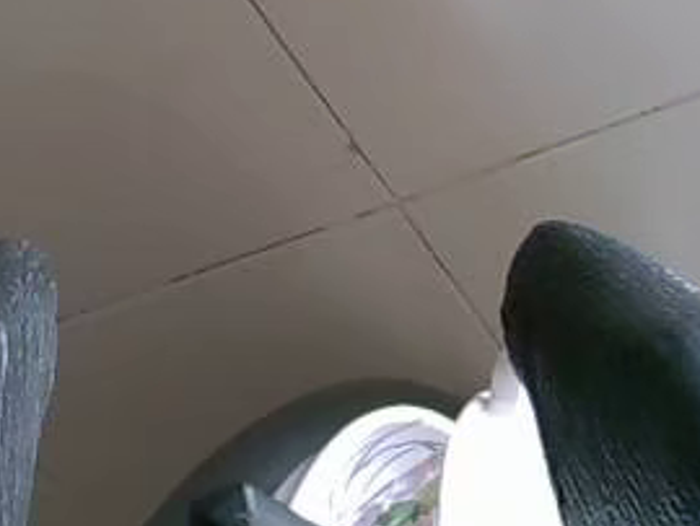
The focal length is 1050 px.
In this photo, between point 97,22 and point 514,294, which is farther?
point 97,22

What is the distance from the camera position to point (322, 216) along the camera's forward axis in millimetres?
402

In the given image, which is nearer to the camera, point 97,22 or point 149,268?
point 97,22

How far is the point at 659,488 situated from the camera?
0.076 meters

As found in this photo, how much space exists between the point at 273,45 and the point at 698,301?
26.7cm

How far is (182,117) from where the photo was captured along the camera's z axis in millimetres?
362

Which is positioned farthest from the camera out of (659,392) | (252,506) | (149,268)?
(149,268)

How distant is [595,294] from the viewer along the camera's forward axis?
0.294ft

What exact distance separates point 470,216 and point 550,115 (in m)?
0.056

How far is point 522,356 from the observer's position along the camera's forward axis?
105 millimetres

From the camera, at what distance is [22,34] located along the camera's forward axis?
330mm

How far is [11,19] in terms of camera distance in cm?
32.4

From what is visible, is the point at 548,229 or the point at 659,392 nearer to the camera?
the point at 659,392

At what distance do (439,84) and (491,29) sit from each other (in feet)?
0.087

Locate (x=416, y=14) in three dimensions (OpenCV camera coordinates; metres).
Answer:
(0.020, -0.077, 0.327)

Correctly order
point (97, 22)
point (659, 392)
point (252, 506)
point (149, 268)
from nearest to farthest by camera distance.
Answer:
point (659, 392) < point (252, 506) < point (97, 22) < point (149, 268)

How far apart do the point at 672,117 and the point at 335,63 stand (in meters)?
0.111

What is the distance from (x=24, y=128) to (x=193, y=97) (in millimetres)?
64

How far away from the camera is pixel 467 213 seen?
0.399 metres

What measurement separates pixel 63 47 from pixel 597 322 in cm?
28.3

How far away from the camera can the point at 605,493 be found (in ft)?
0.277

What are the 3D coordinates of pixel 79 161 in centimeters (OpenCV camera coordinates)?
(-10.0, -3.7, 37.8)

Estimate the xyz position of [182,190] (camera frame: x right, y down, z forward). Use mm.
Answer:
(-63, -27, 391)
